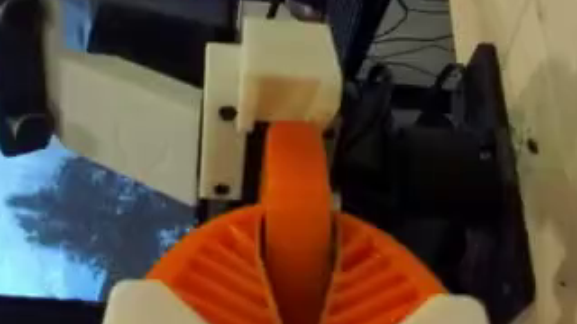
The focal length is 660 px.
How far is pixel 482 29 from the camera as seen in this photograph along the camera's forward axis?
1.670 feet

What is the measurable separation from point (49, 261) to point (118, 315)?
2.080 meters

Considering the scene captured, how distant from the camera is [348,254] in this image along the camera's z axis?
15.4 cm

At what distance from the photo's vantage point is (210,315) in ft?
0.432

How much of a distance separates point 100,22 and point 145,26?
0.023 metres

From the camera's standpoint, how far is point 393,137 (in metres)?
0.421

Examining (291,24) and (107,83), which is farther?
(107,83)

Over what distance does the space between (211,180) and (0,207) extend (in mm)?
2009

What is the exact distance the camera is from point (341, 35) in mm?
1104

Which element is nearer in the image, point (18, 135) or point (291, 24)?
point (291, 24)

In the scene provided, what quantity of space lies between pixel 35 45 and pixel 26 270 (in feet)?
6.196

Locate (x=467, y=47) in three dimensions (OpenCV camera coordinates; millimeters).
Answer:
(145, -93, 539)

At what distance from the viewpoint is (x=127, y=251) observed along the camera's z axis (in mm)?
2112

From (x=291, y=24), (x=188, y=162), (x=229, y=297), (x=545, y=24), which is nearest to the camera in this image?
(x=229, y=297)

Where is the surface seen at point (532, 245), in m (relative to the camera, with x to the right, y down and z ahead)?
(0.143, 0.049, 0.385)

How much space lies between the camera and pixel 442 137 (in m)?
0.429

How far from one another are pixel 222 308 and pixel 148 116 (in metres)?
0.190

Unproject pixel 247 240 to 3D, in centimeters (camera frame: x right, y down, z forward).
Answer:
(-1.0, 1.9, 15.7)

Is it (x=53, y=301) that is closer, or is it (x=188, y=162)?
(x=188, y=162)

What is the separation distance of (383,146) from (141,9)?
6.48 inches

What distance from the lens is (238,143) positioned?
0.910 feet

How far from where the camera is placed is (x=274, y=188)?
164 millimetres

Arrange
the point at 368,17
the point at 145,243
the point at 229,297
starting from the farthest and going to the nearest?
the point at 145,243, the point at 368,17, the point at 229,297
